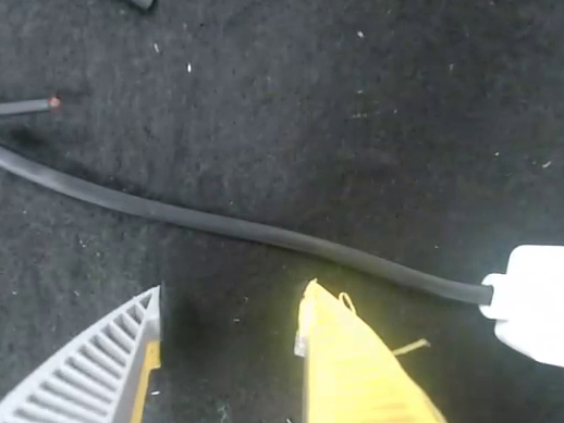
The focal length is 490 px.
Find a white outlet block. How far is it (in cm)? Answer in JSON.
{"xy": [542, 315], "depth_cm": 12.1}
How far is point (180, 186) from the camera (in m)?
0.13
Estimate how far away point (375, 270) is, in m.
0.13
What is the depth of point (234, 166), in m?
0.13
